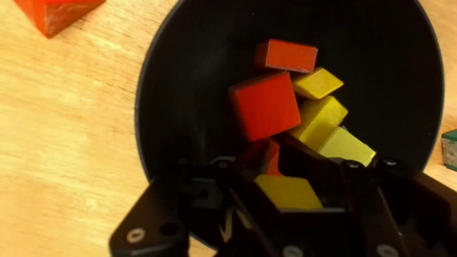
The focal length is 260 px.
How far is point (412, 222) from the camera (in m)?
0.10
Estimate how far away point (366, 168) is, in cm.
12.1
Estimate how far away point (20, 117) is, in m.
0.18
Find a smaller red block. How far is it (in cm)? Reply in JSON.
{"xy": [291, 56], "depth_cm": 15.9}
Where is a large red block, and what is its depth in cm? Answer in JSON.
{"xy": [265, 105], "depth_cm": 16.0}
